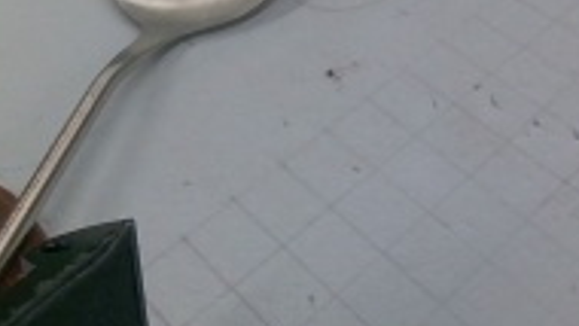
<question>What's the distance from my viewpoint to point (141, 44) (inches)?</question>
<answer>10.3in</answer>
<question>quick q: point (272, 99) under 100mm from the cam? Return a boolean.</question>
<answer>False</answer>
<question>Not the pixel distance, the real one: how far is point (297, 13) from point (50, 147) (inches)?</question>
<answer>4.0in</answer>
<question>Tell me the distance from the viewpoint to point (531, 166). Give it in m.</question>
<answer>0.207m</answer>
